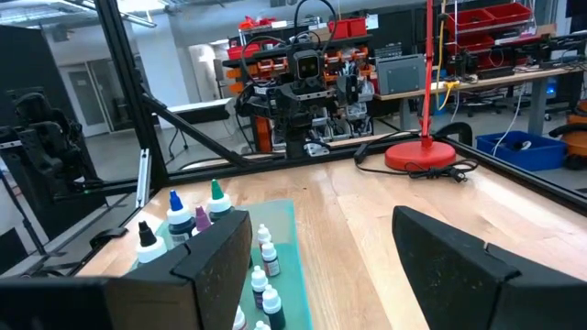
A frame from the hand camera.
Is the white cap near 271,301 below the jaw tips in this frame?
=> Yes.
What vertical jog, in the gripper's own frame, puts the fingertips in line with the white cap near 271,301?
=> Down by 0.164 m.
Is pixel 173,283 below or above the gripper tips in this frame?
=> Below.
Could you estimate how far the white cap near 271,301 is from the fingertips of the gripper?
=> 0.208 m.
